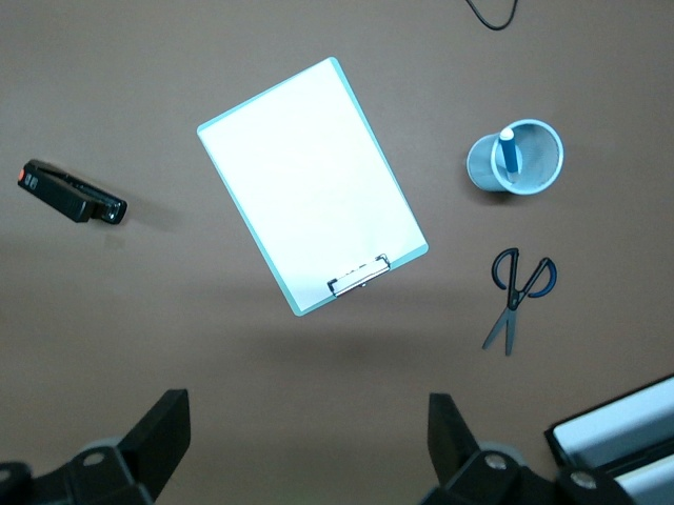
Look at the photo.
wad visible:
N
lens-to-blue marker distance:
0.507 meters
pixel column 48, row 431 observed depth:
0.625 meters
